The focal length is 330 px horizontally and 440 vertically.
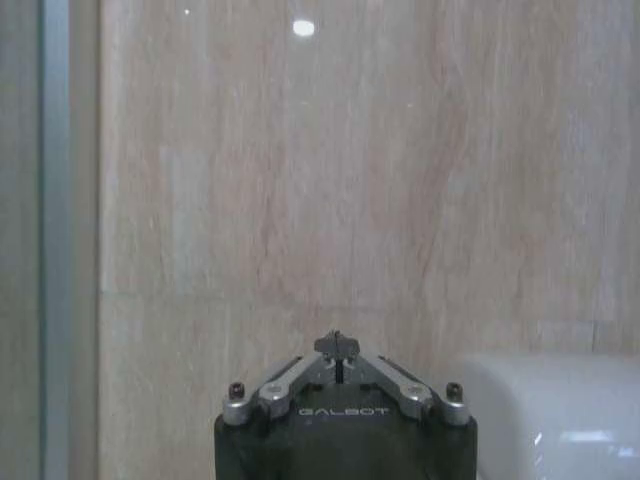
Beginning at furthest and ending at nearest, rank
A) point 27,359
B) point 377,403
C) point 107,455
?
point 107,455 > point 27,359 > point 377,403

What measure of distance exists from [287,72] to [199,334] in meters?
0.240

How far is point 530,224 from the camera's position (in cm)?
37.3

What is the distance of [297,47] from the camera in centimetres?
36.1

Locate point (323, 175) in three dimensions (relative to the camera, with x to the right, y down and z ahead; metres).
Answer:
(-0.001, -0.058, 0.361)

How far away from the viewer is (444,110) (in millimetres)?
364

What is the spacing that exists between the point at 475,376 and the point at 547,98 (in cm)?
26.4

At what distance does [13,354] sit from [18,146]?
0.505ft

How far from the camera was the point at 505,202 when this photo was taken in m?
0.371

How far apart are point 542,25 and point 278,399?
42.8 cm

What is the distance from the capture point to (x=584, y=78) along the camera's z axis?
0.370 m

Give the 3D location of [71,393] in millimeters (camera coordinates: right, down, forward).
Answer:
(-275, 121, 350)

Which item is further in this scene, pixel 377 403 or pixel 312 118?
pixel 312 118

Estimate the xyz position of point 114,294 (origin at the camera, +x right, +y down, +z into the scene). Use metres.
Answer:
(-0.235, 0.041, 0.361)

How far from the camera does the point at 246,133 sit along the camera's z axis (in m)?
0.363

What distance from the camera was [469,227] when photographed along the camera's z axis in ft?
1.212

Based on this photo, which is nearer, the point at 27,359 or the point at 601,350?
the point at 27,359

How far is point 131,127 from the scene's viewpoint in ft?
1.192

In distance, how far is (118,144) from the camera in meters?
0.364

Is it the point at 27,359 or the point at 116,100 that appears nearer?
the point at 27,359

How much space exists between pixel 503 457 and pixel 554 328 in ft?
0.707

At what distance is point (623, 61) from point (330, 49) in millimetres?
339

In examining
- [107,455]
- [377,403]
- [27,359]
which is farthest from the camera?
[107,455]
